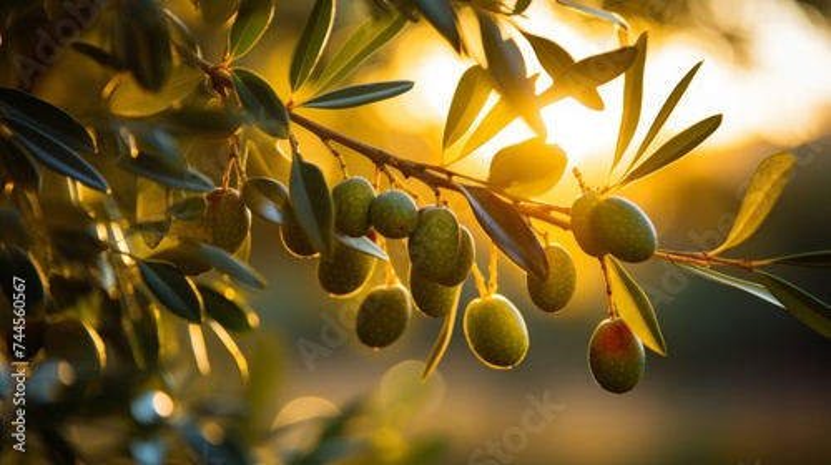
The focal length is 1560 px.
Comparing the olive fruit near <615, 356> with the point at <507, 78>, the object at greater depth is the olive fruit near <615, 356>.
From where the picture was taken, the narrow green leaf near <632, 100> is about 46.7 centimetres away.
Going straight from the point at <507, 78> to the narrow green leaf near <632, 100> covers 8.7 centimetres.
In this image, the depth of the point at <436, 176> is roughly 44.6 centimetres.
The vector from the point at <436, 176> to the olive fruit near <615, 356> has a length of 8.0 centimetres.
